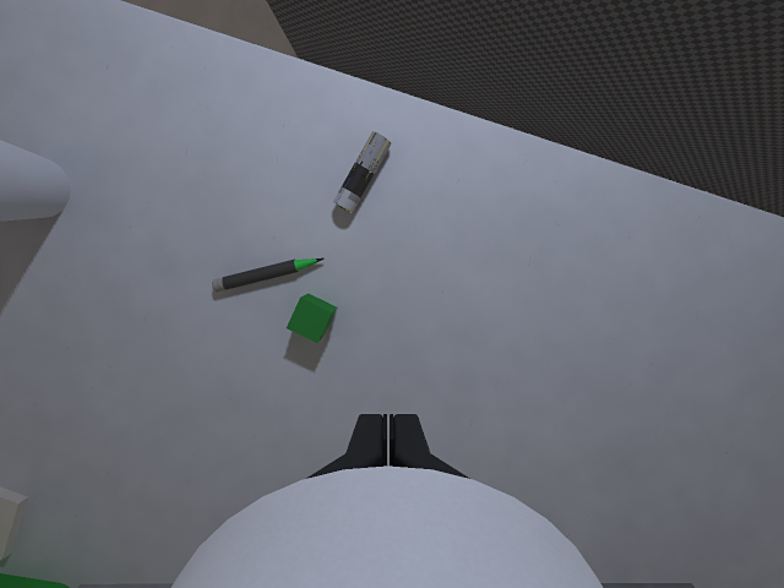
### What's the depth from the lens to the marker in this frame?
The distance between the lens and the marker is 344 mm.

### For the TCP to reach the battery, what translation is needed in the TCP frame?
The end effector reaches the battery with its fingertips after moving 21 mm left, 114 mm up and 215 mm forward.

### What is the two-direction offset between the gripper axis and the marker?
The lateral and vertical move bringing the gripper in line with the marker is 108 mm left and 31 mm up.

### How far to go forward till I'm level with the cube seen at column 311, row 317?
In the gripper's forward direction, the gap from the tips to the cube seen at column 311, row 317 measures 201 mm.

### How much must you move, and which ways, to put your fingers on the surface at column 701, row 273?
Along the gripper's own axes, the surface at column 701, row 273 is offset from the fingertips by 268 mm right, 31 mm up and 221 mm forward.

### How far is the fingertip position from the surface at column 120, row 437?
Measured at the fingertips, my distance to the surface at column 120, row 437 is 363 mm.

